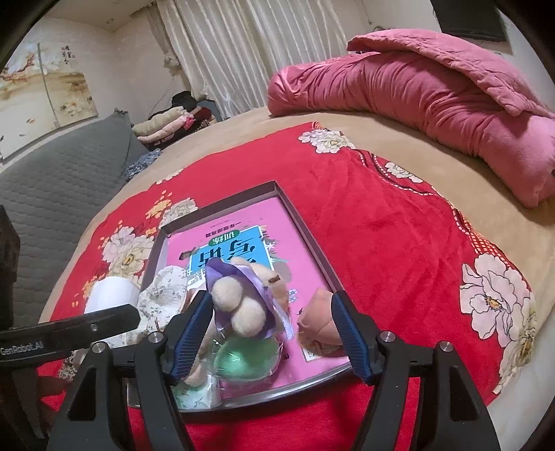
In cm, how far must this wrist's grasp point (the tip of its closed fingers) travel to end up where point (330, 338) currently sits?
5.9

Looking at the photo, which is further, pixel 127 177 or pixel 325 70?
pixel 127 177

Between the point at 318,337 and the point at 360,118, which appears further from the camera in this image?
the point at 360,118

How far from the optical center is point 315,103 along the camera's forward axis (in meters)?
0.814

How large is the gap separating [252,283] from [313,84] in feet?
3.204

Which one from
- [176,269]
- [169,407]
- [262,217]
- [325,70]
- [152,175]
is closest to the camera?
[169,407]

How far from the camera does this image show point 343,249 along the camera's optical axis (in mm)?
233

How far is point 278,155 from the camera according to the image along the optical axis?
520mm

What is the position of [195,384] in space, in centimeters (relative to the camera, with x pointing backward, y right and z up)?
(-13.0, -6.2, -11.5)

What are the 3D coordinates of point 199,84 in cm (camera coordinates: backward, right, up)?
(-200.6, -90.6, 186.6)

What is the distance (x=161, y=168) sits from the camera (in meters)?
0.931

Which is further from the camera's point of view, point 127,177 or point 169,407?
point 127,177

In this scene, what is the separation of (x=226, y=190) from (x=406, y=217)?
0.360 metres

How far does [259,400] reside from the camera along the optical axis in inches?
4.62

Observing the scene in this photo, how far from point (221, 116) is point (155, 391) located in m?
2.888

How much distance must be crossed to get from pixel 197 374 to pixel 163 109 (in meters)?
2.904

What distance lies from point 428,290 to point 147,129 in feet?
6.995

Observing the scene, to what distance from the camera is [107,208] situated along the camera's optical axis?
2.654 feet

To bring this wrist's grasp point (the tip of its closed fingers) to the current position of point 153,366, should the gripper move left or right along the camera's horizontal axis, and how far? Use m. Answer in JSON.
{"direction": "left", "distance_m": 0.044}

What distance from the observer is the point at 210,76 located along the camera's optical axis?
2.001 metres

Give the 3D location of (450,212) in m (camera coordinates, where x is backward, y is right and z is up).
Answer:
(-0.212, 0.235, 0.034)

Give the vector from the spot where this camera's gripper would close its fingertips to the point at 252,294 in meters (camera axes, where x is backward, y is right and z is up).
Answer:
(-0.002, -0.015, 0.000)

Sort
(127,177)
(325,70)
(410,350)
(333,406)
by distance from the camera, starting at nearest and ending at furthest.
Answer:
1. (410,350)
2. (333,406)
3. (325,70)
4. (127,177)

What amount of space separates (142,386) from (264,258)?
8.58 inches

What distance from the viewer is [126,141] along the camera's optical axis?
1303 mm

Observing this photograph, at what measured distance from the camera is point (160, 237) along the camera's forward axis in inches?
13.17

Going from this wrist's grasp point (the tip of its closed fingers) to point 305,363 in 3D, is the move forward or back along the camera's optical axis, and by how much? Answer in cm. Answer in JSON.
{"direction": "forward", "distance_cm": 2.6}
